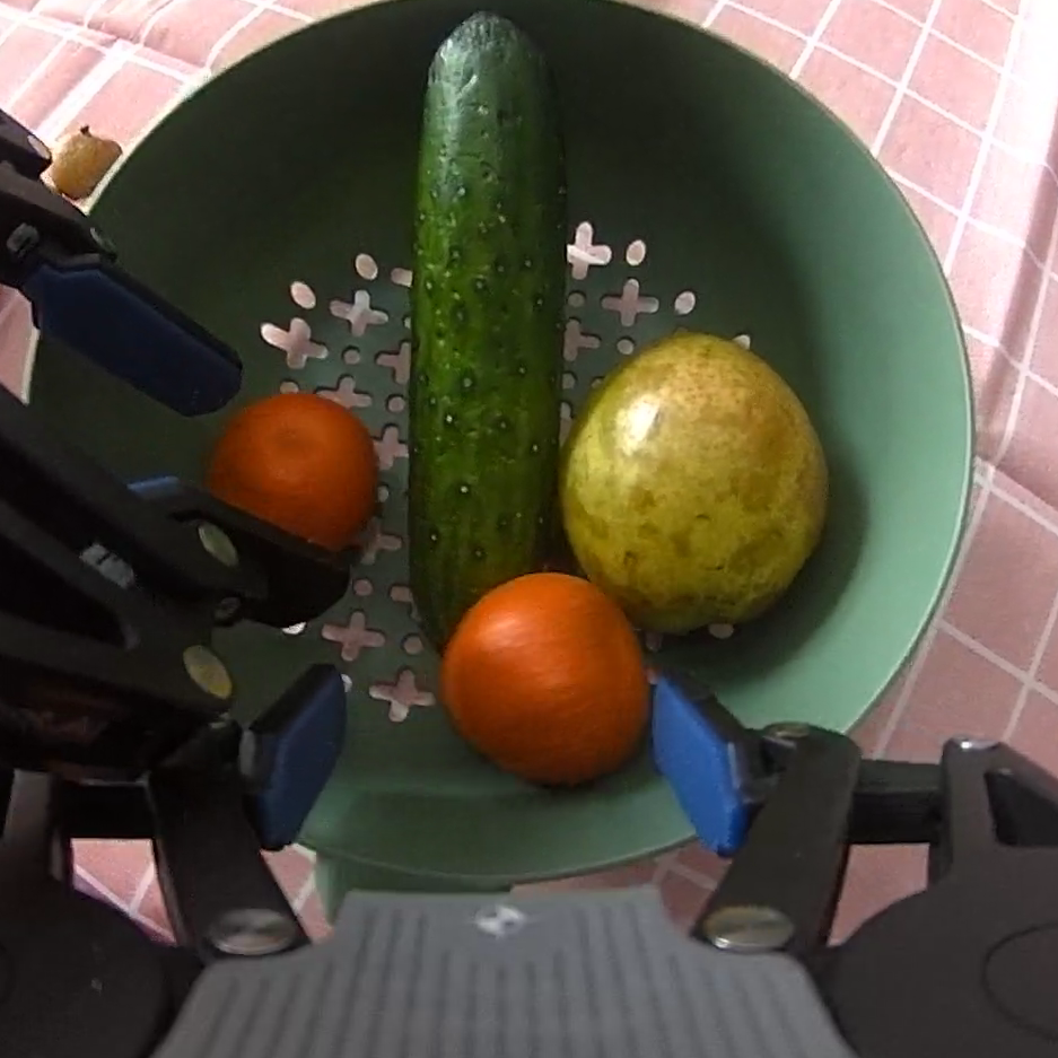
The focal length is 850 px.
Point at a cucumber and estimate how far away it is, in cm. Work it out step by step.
Position in the image: (487, 298)
Opposite edges: (411, 327), (561, 332)
Span in pixels = √((561 - 411)² + (332 - 327)²) = 150 px
True span ≈ 3.4 cm
Distance = focal length · true span / span in pixels = 850 · 3.4 / 150 = 19.3 cm
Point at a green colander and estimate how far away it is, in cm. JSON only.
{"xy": [731, 207], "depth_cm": 20.9}
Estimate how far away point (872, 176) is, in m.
0.169
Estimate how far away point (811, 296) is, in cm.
20.1
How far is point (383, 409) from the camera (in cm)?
24.1
